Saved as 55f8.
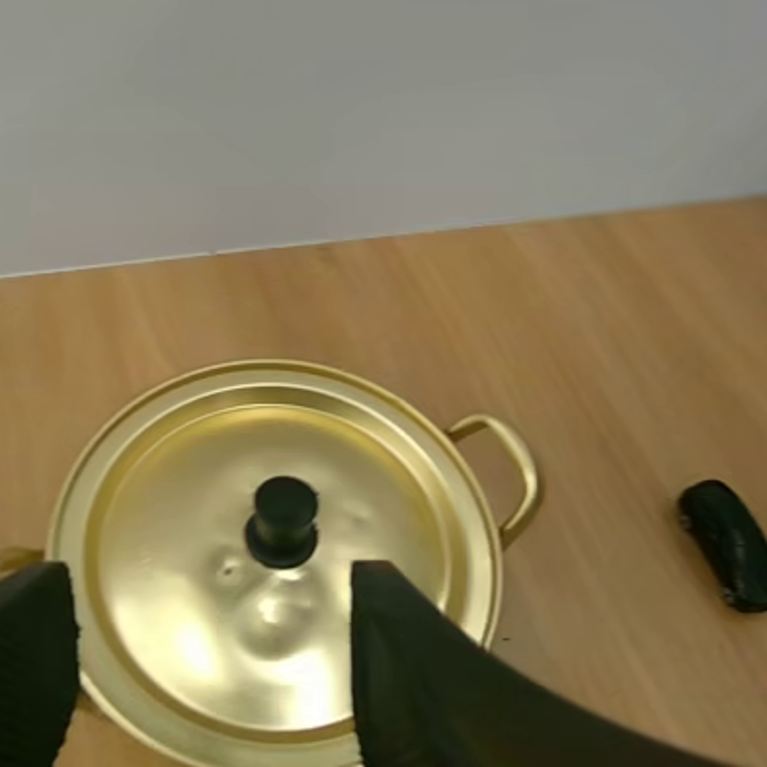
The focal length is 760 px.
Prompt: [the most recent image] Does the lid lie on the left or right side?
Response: left

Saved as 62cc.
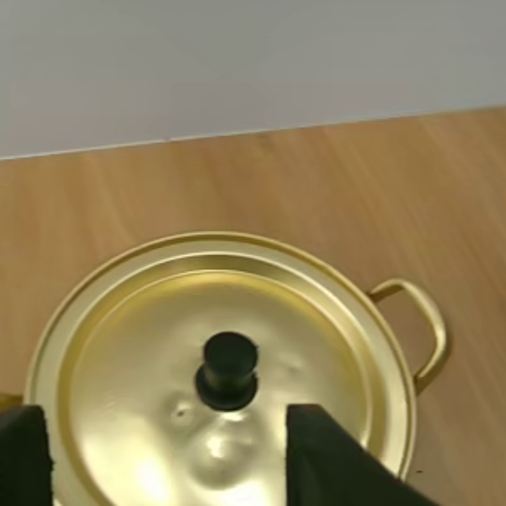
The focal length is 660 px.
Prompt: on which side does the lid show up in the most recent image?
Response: left

